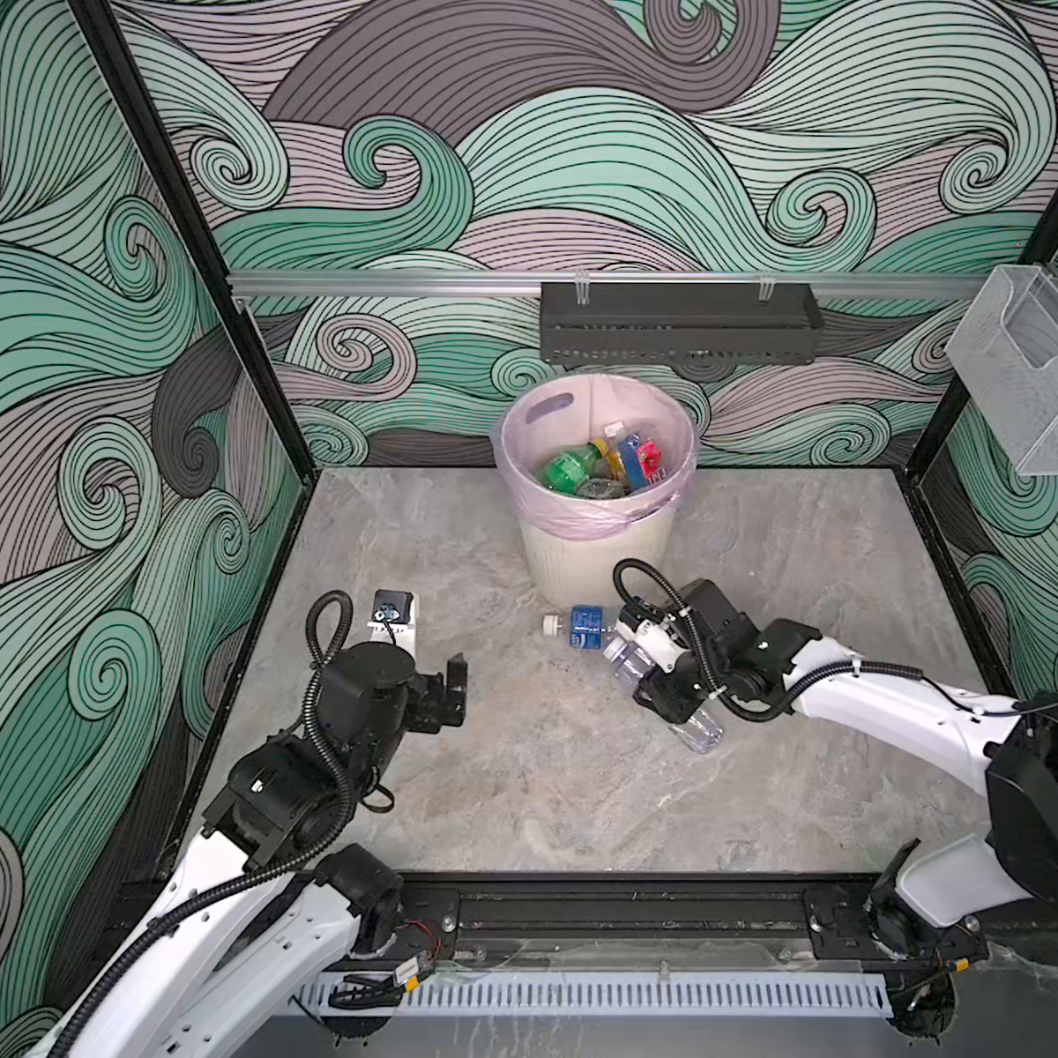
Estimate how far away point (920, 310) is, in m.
1.019
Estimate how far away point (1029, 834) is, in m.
0.434
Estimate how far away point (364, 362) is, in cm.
109.5
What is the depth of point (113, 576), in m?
0.773
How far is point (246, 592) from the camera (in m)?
1.069
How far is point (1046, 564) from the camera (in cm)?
94.0
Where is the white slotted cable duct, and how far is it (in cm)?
(801, 994), 70.9 cm
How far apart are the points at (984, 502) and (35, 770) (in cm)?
133.9
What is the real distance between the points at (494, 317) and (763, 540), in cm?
59.4
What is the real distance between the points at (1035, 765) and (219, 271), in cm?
111.6
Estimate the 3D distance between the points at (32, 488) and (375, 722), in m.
0.464
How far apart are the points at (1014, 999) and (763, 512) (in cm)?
73.2
